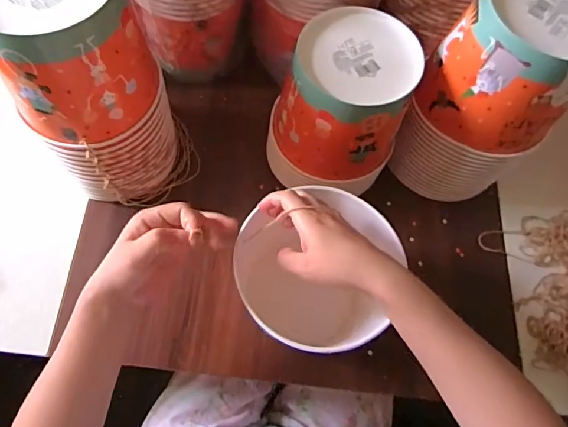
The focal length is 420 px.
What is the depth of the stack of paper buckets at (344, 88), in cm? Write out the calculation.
Edge pixels: (367, 7), (301, 185)
True span ≈ 22.5 cm
Apparent span = √((367 − 301)² + (185 − 7)²) = 190 px
Distance = focal length × true span / apparent span = 420 × 22.5 / 190 = 49.7 cm
